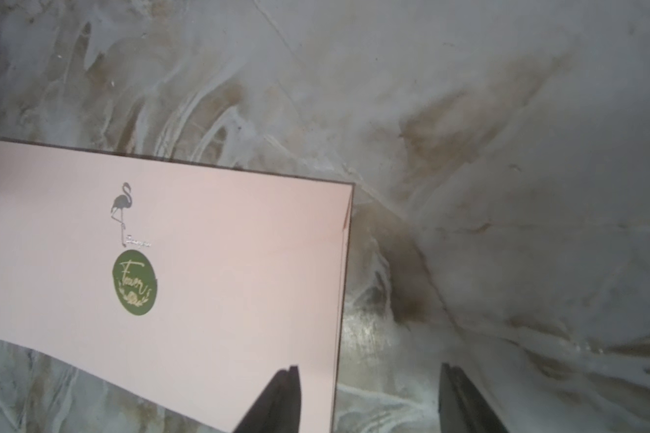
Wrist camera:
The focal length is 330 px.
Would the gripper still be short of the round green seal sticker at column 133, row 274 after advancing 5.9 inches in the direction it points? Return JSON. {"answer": false}
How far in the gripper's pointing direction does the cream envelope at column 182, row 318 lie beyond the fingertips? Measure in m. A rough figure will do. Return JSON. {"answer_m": 0.05}
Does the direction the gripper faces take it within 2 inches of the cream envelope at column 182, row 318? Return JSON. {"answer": false}
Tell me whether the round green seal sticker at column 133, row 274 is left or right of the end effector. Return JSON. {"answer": "left"}
